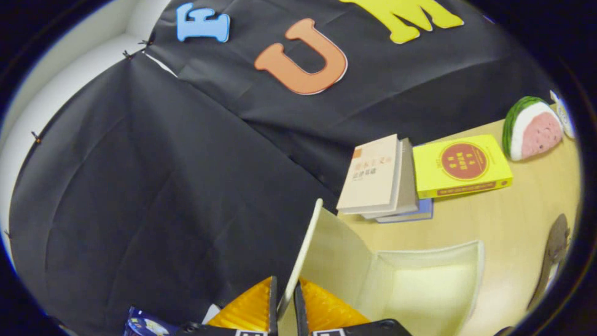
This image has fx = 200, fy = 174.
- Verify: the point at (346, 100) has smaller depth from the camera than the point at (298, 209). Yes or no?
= Yes.
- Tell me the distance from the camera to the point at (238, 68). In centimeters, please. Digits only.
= 76.3
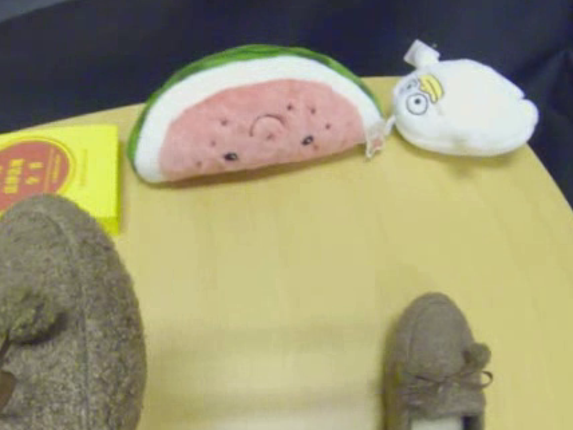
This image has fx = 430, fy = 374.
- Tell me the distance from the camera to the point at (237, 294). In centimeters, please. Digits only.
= 41.4
